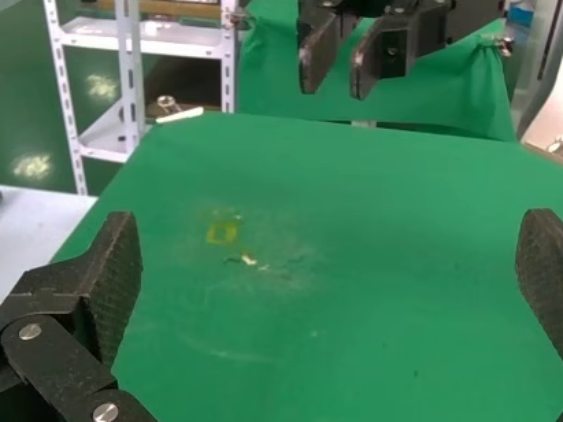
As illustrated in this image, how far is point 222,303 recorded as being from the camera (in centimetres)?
58.9

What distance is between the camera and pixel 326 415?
19.22 inches

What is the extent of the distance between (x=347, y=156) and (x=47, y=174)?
1.890 metres

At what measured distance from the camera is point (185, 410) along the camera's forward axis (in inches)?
19.17

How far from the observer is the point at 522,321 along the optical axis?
58.6cm

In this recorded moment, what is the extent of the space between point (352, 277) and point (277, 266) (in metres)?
0.080

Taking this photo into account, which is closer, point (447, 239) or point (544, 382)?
point (544, 382)

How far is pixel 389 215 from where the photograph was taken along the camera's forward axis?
72.4 cm

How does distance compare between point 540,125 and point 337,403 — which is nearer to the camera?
point 337,403

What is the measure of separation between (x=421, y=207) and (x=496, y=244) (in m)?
0.102

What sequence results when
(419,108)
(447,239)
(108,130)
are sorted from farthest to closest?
1. (108,130)
2. (419,108)
3. (447,239)

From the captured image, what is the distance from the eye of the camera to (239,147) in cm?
84.6

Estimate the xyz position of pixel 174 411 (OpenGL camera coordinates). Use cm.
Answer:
(-8.6, -16.1, -48.5)

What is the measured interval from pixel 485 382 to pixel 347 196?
29.9 centimetres

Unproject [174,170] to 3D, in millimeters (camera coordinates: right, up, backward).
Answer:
(-141, 54, -788)

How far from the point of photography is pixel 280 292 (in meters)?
0.605

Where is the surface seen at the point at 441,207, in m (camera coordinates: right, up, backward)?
(0.200, 0.005, -0.743)

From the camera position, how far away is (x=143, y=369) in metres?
0.518

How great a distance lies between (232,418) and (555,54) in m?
1.899

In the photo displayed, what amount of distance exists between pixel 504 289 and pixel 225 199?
13.28 inches

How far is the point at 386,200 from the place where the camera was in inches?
29.50

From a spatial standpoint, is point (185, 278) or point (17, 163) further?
point (17, 163)

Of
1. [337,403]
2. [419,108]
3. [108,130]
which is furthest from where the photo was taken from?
[108,130]
